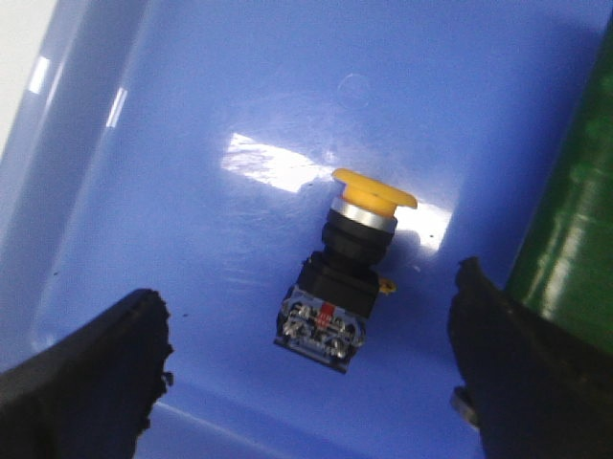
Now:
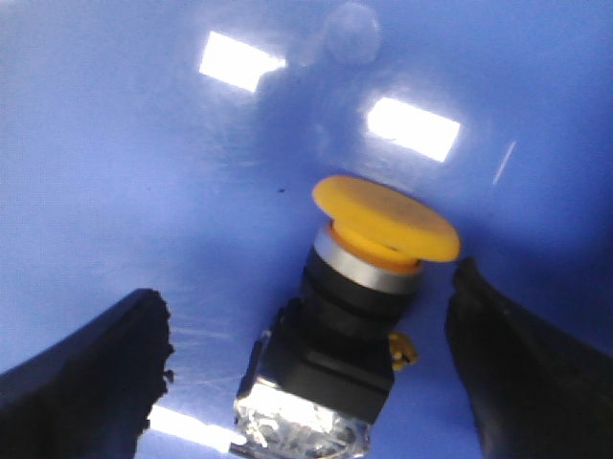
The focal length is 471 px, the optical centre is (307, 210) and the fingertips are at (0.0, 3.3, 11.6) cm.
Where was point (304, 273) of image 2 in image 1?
[324, 227]
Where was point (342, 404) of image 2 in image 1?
[347, 305]
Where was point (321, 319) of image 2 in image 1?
[334, 248]
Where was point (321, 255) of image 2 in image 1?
[336, 210]
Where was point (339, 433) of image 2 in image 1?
[346, 328]
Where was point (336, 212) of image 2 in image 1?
[345, 179]
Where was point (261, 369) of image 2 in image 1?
[296, 286]
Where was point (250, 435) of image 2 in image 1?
[287, 331]
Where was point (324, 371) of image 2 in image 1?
[334, 281]
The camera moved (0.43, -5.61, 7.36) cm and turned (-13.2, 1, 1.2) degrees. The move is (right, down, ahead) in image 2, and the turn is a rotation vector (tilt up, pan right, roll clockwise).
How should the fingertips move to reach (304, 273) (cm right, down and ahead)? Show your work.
Match in image 1: (324, 227)
Lens distortion: small
Without the rotation = (324, 227) rotated by (13.2, -1, -1.2) degrees = (315, 117)
Disparity in y = 117 - 273 = -156 px
Pixels from centre = 117 - 210 = -93 px
Depth = (focal length * move down - pixels from centre * move ahead) / disparity = (471 * (-5.61) - (-93) * 7.36) / (-156) = (-2642.31 - (-684.48)) / (-156) = -1957.83 / (-156) = 12.6 cm
Right of the camera = (x - centre x) * depth / focal length = (304 - 307) * 12.6 / 471 = -0.1 cm
Down from the camera = (y - centre y) * depth / focal length = (273 - 210) * 12.6 / 471 = 1.7 cm
Offset = (right, down, depth) - fingertips = (-0.1, 1.7, 12.6) - (0.0, 3.3, 11.6) = (-0.1, -1.6, 1.0) cm
Between the fingers? maybe
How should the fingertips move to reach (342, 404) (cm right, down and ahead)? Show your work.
Match in image 1: (347, 305)
Lens distortion: small
Without the rotation = (347, 305) rotated by (13.2, -1, -1.2) degrees = (339, 194)
Disparity in y = 194 - 404 = -210 px
Pixels from centre = 194 - 210 = -16 px
Depth = (focal length * move down - pixels from centre * move ahead) / disparity = (471 * (-5.61) - (-16) * 7.36) / (-210) = (-2642.31 - (-117.76)) / (-210) = -2524.55 / (-210) = 12.0 cm
Right of the camera = (x - centre x) * depth / focal length = (342 - 307) * 12.0 / 471 = 0.9 cm
Down from the camera = (y - centre y) * depth / focal length = (404 - 210) * 12.0 / 471 = 4.9 cm
Offset = (right, down, depth) - fingertips = (0.9, 4.9, 12.0) - (0.0, 3.3, 11.6) = (0.9, 1.6, 0.4) cm
Between the fingers? maybe
